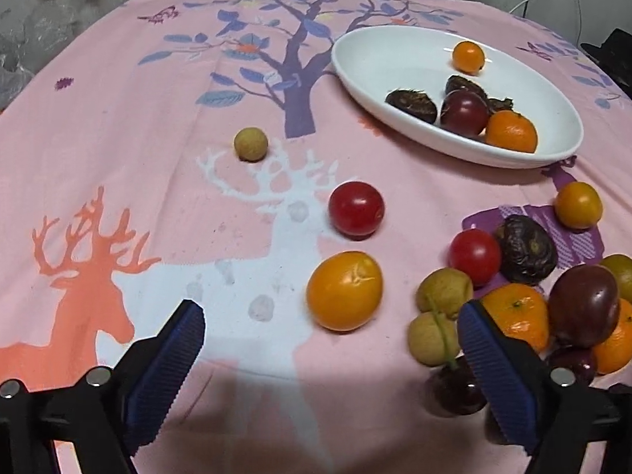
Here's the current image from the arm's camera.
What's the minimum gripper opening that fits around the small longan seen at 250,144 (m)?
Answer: About 0.024 m across.
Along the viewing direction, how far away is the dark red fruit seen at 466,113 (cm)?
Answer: Its depth is about 24.4 cm.
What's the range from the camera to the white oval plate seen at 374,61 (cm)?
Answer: About 34.5 cm from the camera.
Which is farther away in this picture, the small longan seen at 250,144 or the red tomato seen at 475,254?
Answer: The small longan is the more distant one.
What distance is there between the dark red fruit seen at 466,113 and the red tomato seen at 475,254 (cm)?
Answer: approx 12.3 cm
